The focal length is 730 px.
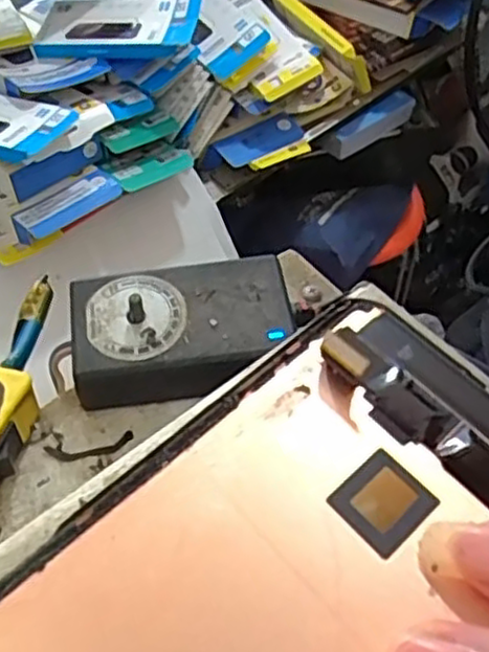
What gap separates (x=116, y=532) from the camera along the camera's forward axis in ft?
0.479

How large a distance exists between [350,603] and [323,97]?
1008mm

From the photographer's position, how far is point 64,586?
14.0cm

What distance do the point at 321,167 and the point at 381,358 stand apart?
105.6cm

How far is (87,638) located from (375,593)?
0.174 feet

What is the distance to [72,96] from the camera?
871mm

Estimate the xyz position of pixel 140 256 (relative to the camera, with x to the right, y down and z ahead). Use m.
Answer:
(-0.135, -0.090, 0.946)

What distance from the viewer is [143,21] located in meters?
0.880

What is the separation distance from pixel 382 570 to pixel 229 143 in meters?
0.889

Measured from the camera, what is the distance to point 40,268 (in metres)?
0.884

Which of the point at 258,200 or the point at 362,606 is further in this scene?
the point at 258,200

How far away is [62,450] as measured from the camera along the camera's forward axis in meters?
0.295

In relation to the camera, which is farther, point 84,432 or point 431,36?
point 431,36

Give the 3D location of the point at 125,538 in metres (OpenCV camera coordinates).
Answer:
(-0.023, 0.041, 0.146)

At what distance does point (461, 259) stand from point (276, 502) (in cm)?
159.1

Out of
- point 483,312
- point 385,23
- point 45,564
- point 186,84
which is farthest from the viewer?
point 385,23

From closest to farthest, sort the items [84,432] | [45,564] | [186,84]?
[45,564] < [84,432] < [186,84]

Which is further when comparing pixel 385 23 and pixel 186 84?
pixel 385 23

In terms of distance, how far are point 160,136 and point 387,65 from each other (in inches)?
16.31

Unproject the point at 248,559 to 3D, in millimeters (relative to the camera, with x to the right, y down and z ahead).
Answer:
(0, 44, 146)

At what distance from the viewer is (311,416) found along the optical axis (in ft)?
0.533

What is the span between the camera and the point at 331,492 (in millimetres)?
153

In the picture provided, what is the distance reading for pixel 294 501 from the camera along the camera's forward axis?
15.2 centimetres
